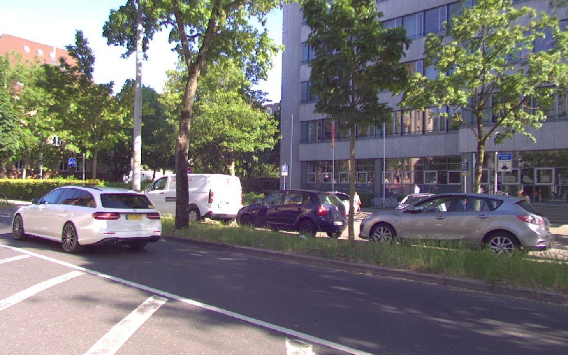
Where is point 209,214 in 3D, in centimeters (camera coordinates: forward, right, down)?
(1499, -274, 134)

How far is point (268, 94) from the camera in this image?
3823 centimetres

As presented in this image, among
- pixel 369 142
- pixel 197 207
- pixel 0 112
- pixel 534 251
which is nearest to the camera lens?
pixel 534 251

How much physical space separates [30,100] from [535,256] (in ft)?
154

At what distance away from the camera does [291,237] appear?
11.8 m

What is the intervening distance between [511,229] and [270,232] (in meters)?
5.97

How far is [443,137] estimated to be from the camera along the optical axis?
104 feet

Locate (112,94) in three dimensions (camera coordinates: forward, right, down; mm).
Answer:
(17649, -7601, -3565)

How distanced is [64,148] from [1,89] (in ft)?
91.3

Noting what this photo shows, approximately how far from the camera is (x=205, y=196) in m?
15.1

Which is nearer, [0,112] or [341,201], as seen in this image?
[341,201]

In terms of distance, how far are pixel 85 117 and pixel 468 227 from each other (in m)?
14.9

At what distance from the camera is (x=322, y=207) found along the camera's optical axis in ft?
39.1

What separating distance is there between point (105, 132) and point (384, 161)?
68.8 ft

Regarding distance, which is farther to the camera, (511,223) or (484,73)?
(484,73)

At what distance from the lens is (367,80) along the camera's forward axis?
10.5 metres

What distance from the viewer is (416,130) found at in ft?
108

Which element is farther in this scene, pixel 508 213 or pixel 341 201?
pixel 341 201

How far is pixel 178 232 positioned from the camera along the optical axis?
8757mm

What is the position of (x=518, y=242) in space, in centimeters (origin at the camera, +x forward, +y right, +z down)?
(880, 479, 128)

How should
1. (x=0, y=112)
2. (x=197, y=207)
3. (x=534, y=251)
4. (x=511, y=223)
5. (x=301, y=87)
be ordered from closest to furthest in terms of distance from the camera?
(x=534, y=251)
(x=511, y=223)
(x=197, y=207)
(x=0, y=112)
(x=301, y=87)

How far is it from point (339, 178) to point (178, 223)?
95.8 feet

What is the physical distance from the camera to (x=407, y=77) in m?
9.49
